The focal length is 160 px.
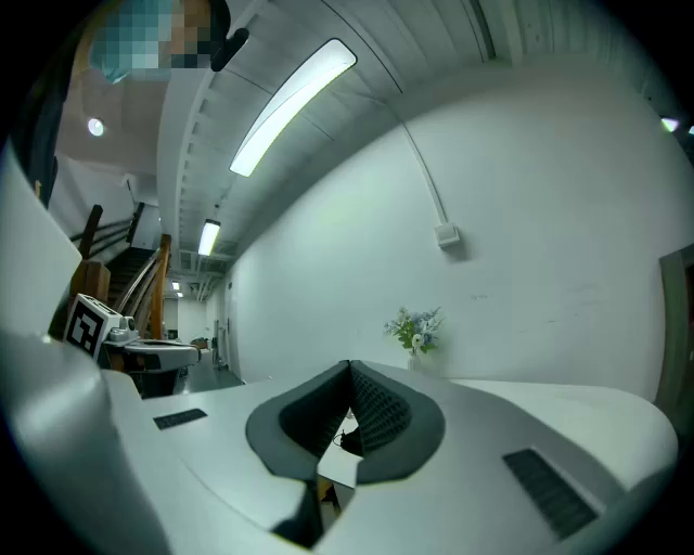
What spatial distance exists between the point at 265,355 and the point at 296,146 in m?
2.266

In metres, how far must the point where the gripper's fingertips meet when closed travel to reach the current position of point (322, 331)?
1.033

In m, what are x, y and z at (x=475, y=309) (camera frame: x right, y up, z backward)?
(0.509, -0.125, -0.555)

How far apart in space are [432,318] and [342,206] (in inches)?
36.43

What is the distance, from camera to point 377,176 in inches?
37.34

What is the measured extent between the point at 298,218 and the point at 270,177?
82.1 cm

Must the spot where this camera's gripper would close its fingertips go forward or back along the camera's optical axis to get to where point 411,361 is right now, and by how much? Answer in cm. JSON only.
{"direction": "forward", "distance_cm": 52.0}

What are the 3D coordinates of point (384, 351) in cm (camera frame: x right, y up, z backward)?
(18.2, -37.3, -78.0)

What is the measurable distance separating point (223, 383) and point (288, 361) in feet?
7.067

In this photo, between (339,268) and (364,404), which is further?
(339,268)

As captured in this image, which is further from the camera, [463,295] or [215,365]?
[215,365]

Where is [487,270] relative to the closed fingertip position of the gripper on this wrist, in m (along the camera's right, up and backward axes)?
(0.566, 0.085, -0.436)

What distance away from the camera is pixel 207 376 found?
7.452 feet

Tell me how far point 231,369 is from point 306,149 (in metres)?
3.910

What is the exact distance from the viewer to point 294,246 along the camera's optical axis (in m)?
1.441

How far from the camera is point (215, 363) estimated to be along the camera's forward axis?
2808 millimetres

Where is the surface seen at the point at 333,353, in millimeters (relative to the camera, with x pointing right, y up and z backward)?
(-96, -484, -989)

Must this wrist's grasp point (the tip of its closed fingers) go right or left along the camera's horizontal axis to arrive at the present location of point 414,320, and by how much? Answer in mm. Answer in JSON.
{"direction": "right", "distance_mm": 265}

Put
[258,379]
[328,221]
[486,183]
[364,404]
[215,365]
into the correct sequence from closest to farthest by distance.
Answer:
[364,404], [486,183], [328,221], [258,379], [215,365]

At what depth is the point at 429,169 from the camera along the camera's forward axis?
732 millimetres

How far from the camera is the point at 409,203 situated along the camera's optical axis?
2.607 ft

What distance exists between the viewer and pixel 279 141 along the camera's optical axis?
4.171 feet

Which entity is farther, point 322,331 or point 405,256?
point 322,331

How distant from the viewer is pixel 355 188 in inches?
41.65

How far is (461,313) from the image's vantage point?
23.13 inches

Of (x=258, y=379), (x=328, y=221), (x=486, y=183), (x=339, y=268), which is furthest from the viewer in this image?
(x=258, y=379)

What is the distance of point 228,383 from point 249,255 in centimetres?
226.0
